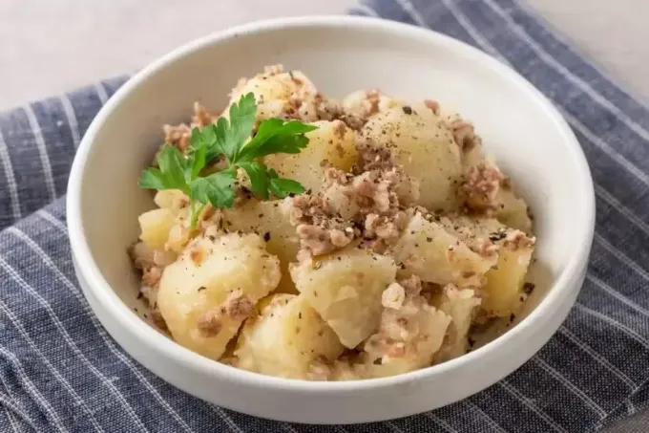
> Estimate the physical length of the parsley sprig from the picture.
0.059 meters
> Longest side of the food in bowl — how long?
0.124 meters
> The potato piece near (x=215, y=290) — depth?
0.377 meters
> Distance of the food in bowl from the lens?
0.368 meters
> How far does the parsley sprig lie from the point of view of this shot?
0.394 meters
